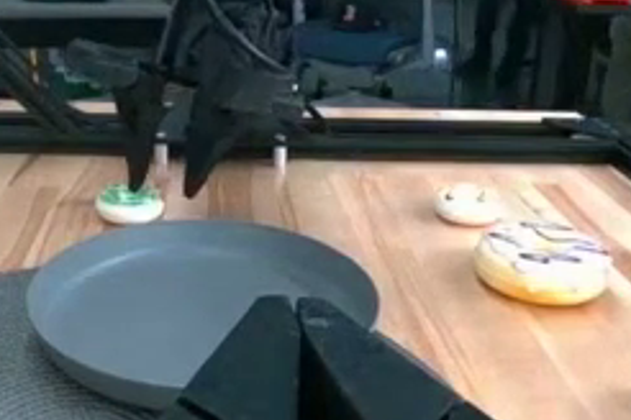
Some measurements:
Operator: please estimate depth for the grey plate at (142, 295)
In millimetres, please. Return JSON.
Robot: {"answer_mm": 494}
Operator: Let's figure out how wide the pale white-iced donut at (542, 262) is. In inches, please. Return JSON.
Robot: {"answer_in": 3.1}
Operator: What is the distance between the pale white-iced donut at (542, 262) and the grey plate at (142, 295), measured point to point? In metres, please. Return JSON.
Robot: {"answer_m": 0.244}
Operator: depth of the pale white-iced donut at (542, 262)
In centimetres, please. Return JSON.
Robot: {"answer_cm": 50.9}
